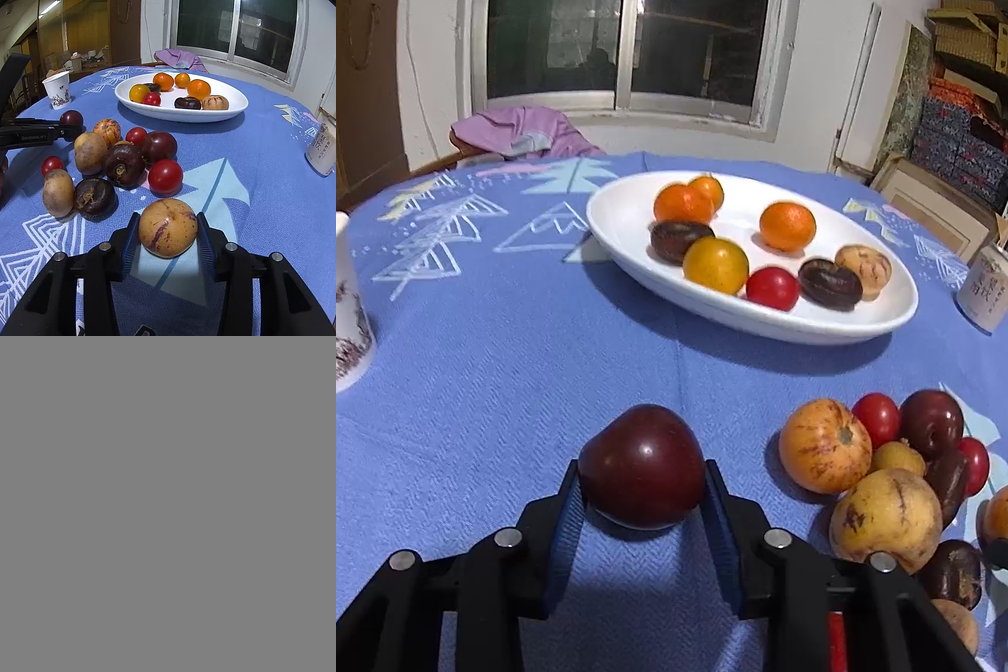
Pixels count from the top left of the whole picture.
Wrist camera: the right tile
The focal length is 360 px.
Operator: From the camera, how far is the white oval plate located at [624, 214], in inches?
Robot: 10.3 inches.
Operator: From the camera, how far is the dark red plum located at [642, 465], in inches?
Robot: 3.8 inches.
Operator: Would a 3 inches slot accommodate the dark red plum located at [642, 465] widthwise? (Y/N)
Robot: Y.
